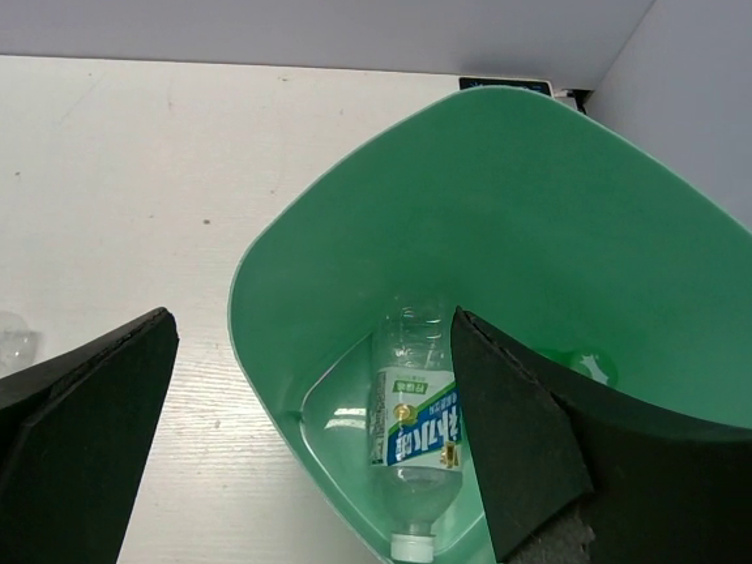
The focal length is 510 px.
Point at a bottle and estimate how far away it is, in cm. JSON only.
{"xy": [414, 407], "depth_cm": 36.9}
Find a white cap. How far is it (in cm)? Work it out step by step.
Pixel: (407, 547)
Edge pixels: (390, 547), (432, 550)
Apparent size = sqrt((432 - 390)^2 + (550 - 547)^2) = 42 px
Real size: about 3.0 cm
Depth = focal length * real size / apparent size = 510 * 3.0 / 42 = 36.4 cm
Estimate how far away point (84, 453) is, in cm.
9.6
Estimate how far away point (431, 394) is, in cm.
36.9
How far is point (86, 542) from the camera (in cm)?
9.7
